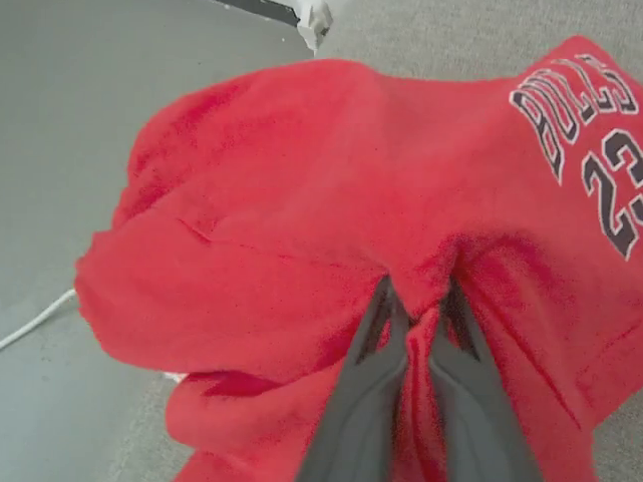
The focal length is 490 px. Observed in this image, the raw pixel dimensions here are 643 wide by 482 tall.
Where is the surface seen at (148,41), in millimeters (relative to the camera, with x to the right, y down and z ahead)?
(-235, -277, 731)

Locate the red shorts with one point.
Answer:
(277,196)

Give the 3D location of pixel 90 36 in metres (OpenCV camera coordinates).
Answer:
(-0.322, -0.291, 0.763)

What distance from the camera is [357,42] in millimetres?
258

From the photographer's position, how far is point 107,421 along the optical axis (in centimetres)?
61.0

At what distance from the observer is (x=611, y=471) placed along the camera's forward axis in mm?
150

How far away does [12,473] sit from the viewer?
0.63 meters

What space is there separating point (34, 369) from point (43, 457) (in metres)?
0.10

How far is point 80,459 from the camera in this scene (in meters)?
0.61

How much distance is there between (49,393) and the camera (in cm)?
64.4

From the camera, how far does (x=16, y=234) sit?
28.64 inches

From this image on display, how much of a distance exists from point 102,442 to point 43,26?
0.59 m

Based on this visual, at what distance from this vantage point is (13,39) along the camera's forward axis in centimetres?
81.3
